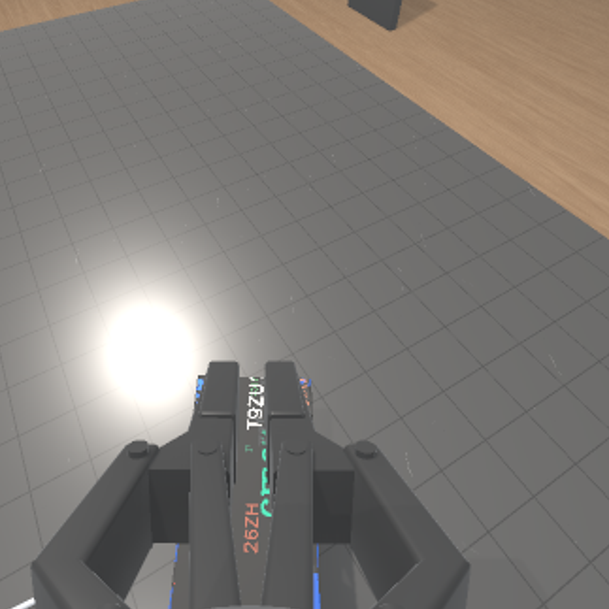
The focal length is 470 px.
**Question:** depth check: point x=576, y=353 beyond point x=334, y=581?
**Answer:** Yes

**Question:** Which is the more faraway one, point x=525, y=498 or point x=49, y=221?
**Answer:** point x=49, y=221

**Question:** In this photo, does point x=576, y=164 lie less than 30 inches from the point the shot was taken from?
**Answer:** No

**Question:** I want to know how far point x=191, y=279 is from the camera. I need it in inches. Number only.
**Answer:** 18.4

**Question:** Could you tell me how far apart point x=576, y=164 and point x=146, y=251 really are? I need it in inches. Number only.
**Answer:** 78.2

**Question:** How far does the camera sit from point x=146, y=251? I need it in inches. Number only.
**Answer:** 19.0

